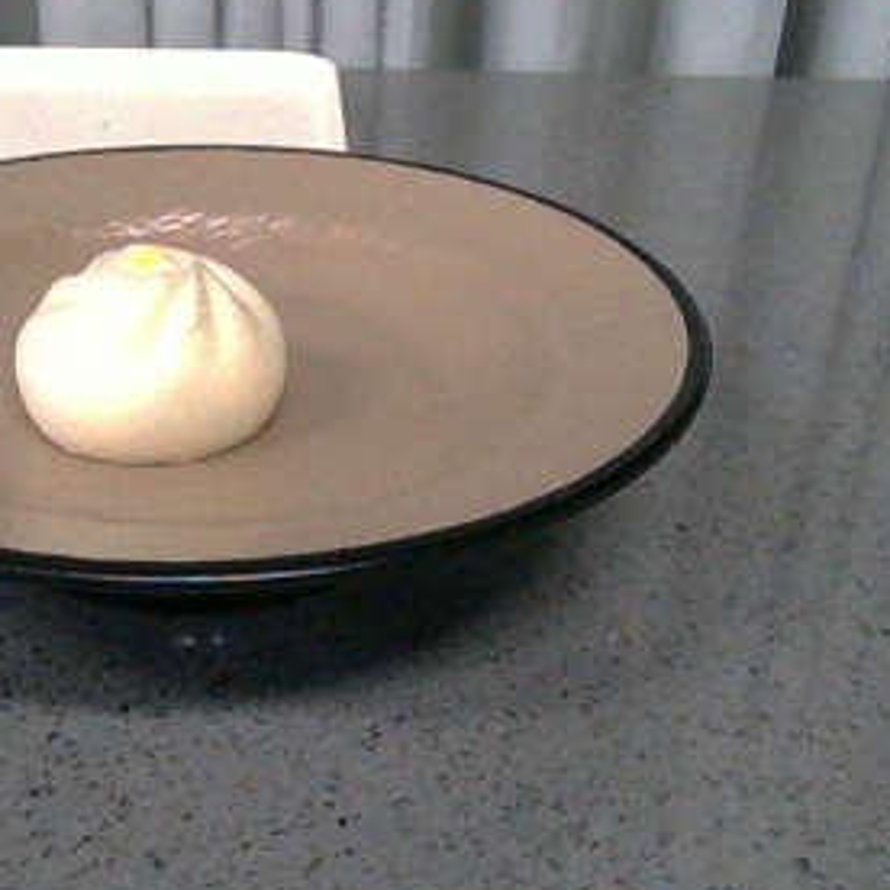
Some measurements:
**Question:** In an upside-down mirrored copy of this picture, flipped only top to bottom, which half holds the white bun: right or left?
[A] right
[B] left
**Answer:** B

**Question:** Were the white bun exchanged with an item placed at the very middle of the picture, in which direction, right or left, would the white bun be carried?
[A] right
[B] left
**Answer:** A

